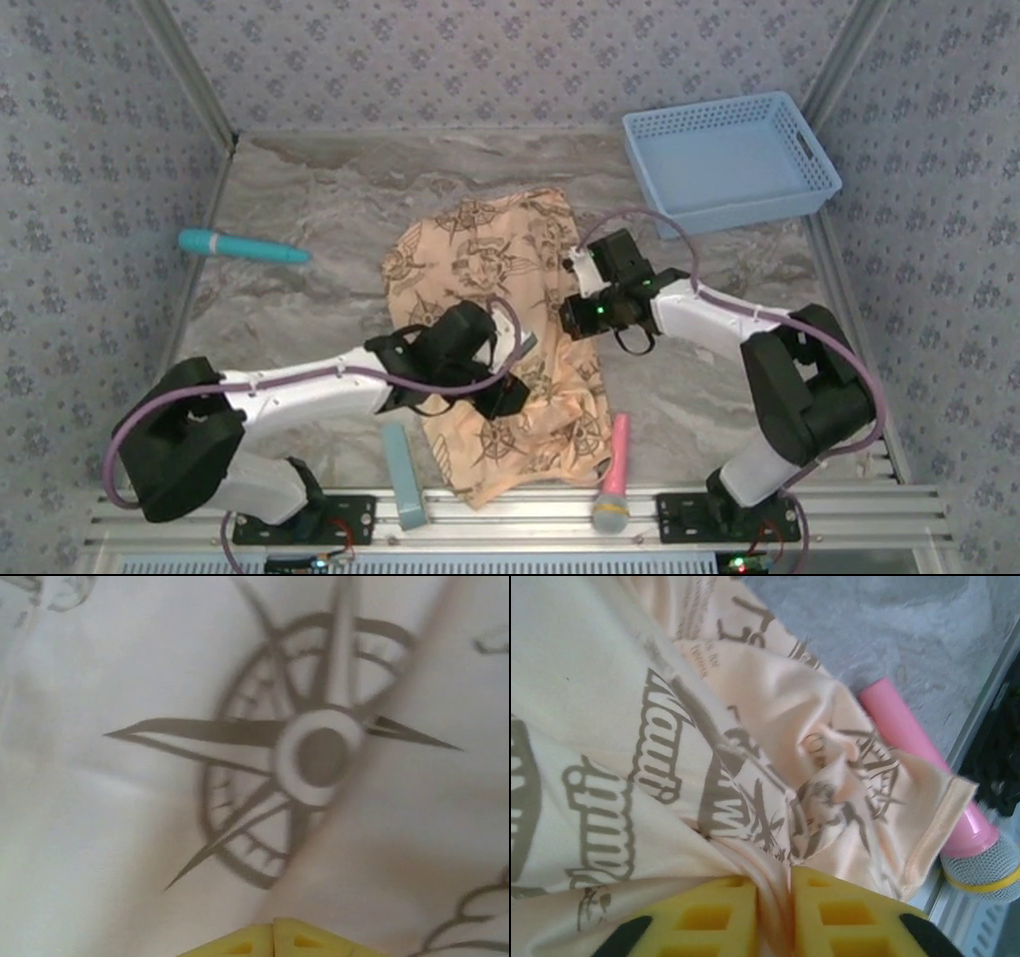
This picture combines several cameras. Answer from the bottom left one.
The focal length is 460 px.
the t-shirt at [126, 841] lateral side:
left
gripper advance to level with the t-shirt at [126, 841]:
0.038 meters
